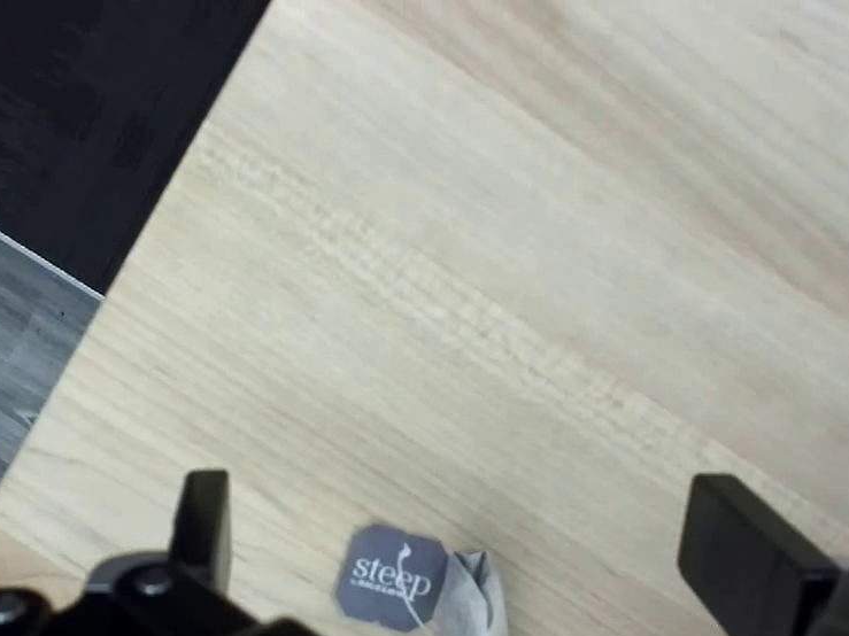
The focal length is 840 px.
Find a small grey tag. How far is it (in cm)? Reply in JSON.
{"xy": [370, 581], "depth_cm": 23.1}
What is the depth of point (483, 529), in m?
0.228
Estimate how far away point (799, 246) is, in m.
0.208
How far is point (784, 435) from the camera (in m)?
0.217
